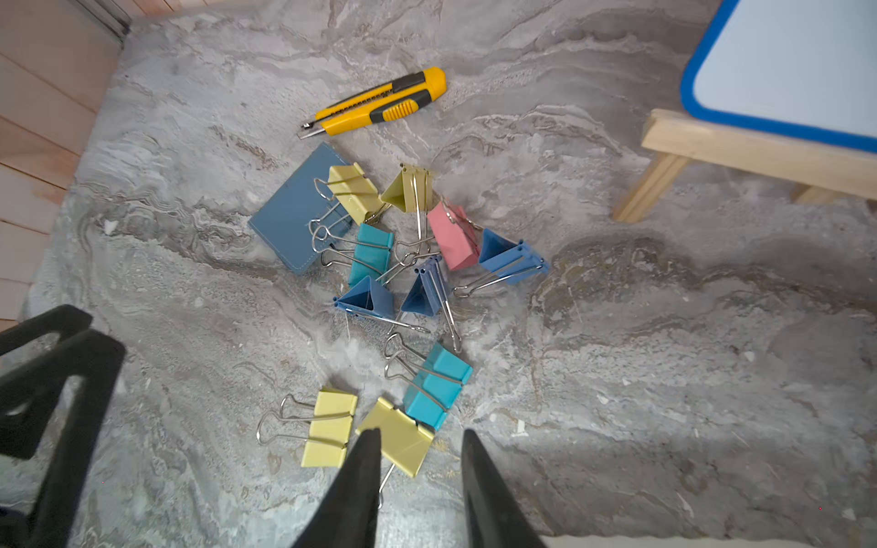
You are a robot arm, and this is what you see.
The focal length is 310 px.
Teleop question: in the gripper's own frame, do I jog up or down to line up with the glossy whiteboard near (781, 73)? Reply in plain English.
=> Shift up.
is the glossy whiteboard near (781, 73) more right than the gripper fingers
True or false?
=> true
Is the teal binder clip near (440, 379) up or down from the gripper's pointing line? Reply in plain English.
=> It's down.
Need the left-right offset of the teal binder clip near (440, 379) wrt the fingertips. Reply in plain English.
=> About 1.3 cm to the right, I think.
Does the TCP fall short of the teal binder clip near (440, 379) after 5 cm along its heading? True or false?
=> true
